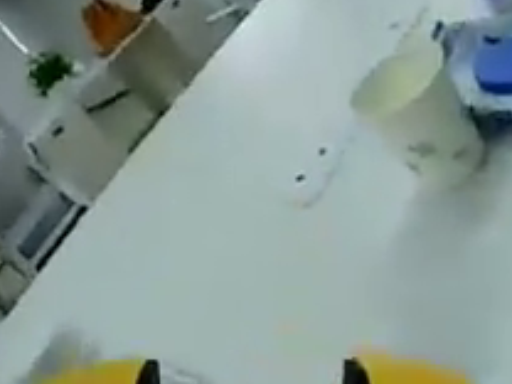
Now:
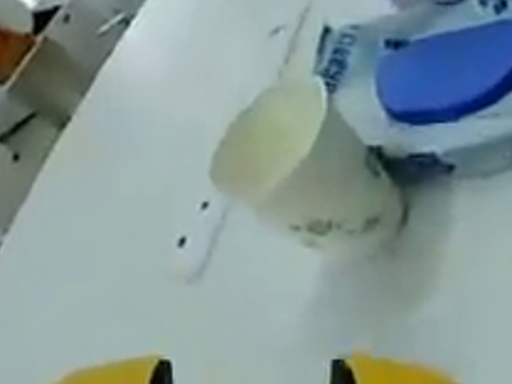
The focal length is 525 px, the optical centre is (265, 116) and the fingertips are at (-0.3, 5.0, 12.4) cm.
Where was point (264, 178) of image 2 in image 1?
[390, 104]
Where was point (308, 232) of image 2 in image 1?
[416, 153]
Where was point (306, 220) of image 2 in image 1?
[417, 141]
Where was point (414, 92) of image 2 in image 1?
[501, 72]
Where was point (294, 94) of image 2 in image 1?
[412, 58]
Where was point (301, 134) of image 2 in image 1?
[420, 82]
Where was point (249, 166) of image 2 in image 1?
[380, 95]
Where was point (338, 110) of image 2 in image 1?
[448, 71]
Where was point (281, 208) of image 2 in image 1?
[404, 126]
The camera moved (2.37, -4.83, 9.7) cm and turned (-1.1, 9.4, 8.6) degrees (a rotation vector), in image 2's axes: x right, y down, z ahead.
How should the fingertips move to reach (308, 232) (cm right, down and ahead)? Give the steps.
In image 1: (416, 153)
Lens distortion: small
Corrected for the turn = (416, 153) rotated by (1.1, -9.4, -8.6) degrees = (329, 126)
Parallax in y = 126 - 232 = -106 px
Pixels from centre = 126 - 116 = 10 px
Depth = (focal length × move down - pixels from centre × move ahead) / parallax = (525 × (-4.83) - 10 × 9.7) / (-106) = (-2535.75 - 97) / (-106) = -2632.75 / (-106) = 24.8 cm
Right of the camera = (x - centre x) × depth / focal length = (308 - 265) × 24.8 / 525 = 2.0 cm
Down from the camera = (y - centre y) × depth / focal length = (232 - 116) × 24.8 / 525 = 5.5 cm
Offset = (right, down, depth) - fingertips = (2.0, 5.5, 24.8) - (-0.3, 5.0, 12.4) = (2.3, 0.5, 12.4) cm
Between the fingers? no
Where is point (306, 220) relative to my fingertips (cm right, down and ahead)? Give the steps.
In image 1: (417, 141)
Lens distortion: small
Corrected for the turn = (417, 141) rotated by (1.1, -9.4, -8.6) degrees = (329, 114)
Parallax in y = 114 - 220 = -106 px
Pixels from centre = 114 - 116 = -2 px
Depth = (focal length × move down - pixels from centre × move ahead) / parallax = (525 × (-4.83) - (-2) × 9.7) / (-106) = (-2535.75 - (-19.4)) / (-106) = -2516.35 / (-106) = 23.7 cm
Right of the camera = (x - centre x) × depth / focal length = (306 - 265) × 23.7 / 525 = 1.9 cm
Down from the camera = (y - centre y) × depth / focal length = (220 - 116) × 23.7 / 525 = 4.7 cm
Offset = (right, down, depth) - fingertips = (1.9, 4.7, 23.7) - (-0.3, 5.0, 12.4) = (2.2, -0.3, 11.3) cm
Between the fingers? no
